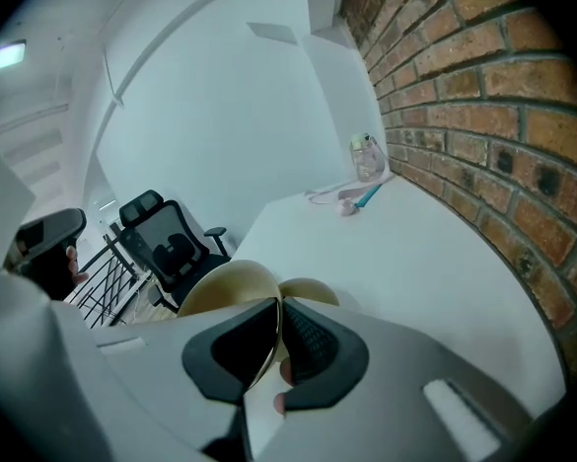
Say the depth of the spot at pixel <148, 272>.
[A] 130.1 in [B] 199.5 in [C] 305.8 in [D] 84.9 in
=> D
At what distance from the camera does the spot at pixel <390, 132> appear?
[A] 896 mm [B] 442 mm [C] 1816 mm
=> B
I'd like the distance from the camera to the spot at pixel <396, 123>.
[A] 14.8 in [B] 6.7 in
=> A
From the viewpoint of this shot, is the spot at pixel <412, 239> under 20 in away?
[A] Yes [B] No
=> A
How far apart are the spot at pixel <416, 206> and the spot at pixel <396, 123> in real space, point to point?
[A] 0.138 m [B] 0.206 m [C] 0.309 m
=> C
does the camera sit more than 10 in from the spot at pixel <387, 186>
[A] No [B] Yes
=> B
